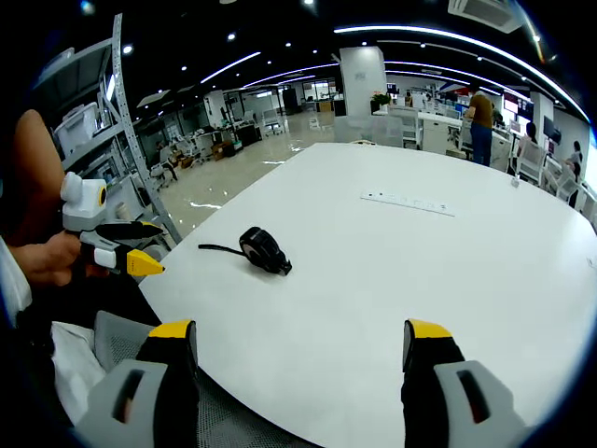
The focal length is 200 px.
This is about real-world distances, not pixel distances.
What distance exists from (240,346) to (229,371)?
51mm

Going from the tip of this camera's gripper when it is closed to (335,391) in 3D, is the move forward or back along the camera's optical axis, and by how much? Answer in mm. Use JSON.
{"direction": "forward", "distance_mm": 79}

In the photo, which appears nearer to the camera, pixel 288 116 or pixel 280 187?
pixel 280 187

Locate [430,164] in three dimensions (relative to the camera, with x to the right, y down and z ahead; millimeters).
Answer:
(574, -298, 723)

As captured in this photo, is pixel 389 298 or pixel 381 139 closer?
pixel 389 298

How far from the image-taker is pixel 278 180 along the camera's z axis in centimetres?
76.8

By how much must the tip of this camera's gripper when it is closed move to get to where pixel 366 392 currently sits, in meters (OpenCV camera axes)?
(0.082, 0.161, 0.069)

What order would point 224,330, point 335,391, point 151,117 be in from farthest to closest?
point 151,117
point 224,330
point 335,391

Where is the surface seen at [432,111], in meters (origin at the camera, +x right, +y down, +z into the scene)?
(3.537, -3.270, 3.821)

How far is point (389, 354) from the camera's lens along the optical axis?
233 mm

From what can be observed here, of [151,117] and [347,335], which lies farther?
[151,117]

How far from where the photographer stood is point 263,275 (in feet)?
1.299

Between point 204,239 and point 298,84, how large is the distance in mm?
6560

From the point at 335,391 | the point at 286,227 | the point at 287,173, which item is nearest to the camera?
the point at 335,391

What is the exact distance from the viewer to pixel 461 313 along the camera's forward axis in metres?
0.244

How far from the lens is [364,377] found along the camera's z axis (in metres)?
0.213

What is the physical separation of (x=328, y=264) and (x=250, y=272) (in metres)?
0.167

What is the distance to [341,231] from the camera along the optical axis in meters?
0.468

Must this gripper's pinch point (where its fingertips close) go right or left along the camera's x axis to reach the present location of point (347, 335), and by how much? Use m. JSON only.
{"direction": "right", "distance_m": 0.065}

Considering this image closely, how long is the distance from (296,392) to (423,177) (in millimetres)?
761

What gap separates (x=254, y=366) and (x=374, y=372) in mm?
181

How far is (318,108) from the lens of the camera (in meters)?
5.448

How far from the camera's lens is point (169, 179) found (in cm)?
410.7

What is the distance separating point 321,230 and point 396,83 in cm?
651.9

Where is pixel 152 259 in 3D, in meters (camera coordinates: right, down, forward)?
(-0.186, 0.036, 0.190)

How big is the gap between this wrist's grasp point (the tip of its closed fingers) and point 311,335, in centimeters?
18.8

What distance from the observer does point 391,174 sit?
0.680 meters
